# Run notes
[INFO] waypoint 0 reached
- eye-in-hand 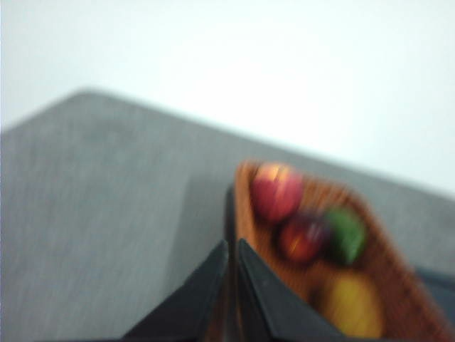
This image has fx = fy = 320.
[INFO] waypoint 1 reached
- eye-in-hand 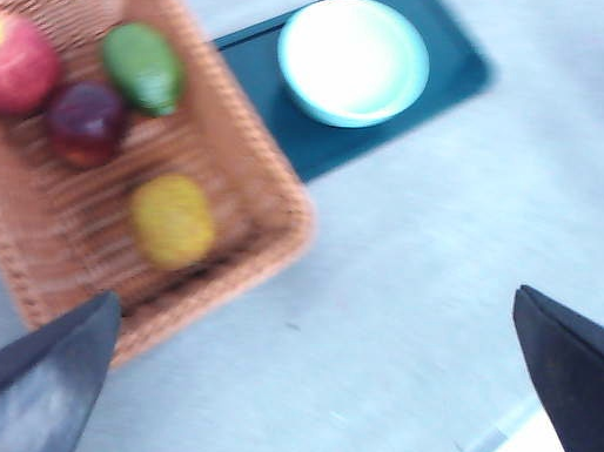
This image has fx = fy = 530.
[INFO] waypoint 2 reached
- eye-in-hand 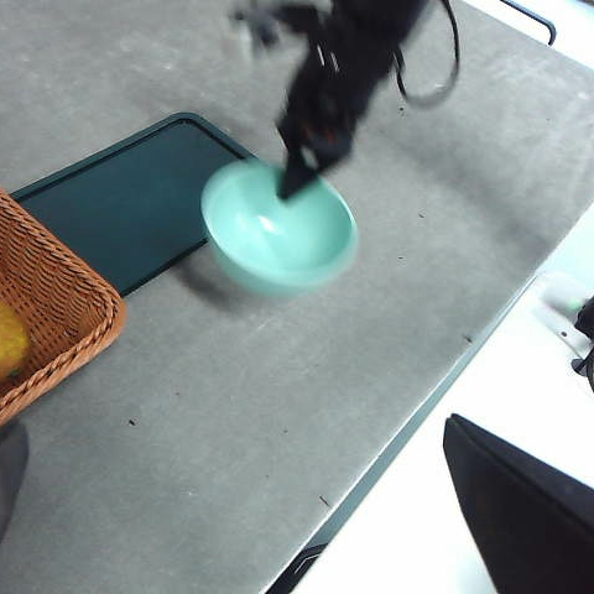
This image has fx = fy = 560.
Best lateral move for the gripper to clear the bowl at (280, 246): left.
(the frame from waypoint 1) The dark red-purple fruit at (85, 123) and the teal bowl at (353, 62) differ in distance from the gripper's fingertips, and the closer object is the dark red-purple fruit.
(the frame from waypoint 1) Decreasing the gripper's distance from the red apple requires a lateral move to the left.
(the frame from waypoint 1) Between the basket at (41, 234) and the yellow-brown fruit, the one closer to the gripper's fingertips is the yellow-brown fruit.
